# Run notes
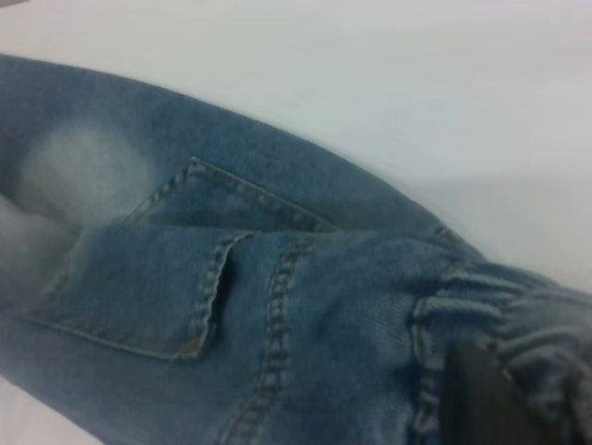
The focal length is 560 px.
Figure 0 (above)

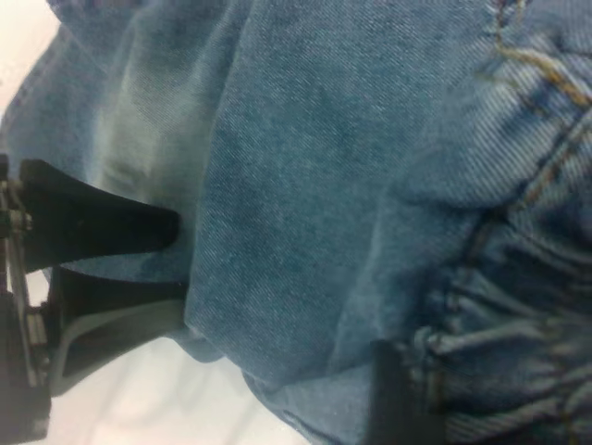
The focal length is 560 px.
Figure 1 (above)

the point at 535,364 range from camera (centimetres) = 12.3
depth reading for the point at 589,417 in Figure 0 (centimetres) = 10.9
